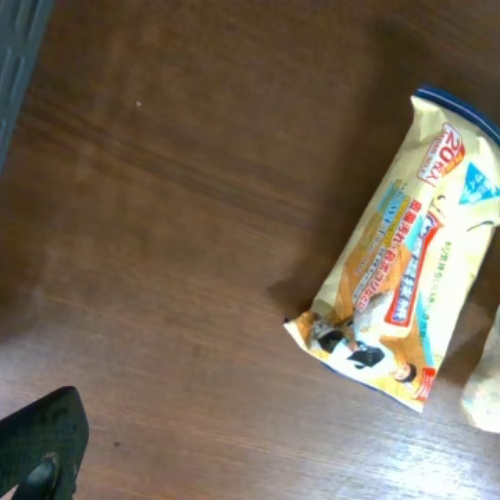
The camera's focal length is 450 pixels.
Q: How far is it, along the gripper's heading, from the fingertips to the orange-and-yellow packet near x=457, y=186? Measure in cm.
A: 22.4
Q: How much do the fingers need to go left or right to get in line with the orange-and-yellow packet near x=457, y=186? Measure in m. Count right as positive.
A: 0.100
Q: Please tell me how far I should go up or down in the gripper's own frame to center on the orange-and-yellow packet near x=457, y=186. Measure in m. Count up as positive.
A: -0.024
